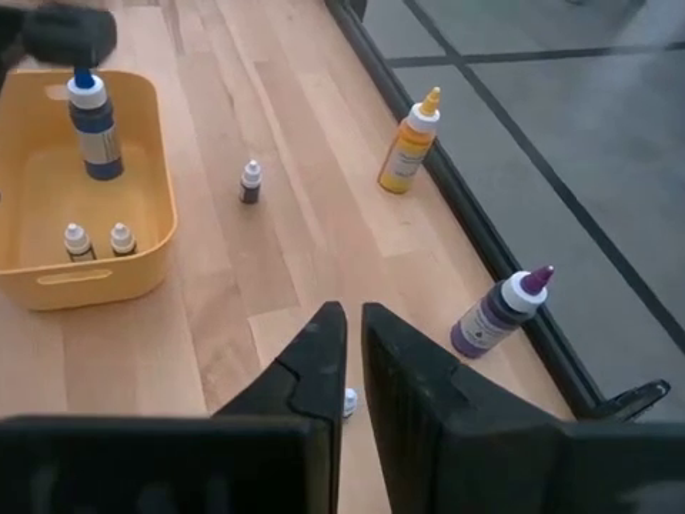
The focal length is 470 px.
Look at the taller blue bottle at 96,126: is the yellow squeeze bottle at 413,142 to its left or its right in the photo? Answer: Right.
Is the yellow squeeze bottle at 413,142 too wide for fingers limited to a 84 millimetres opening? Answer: No.
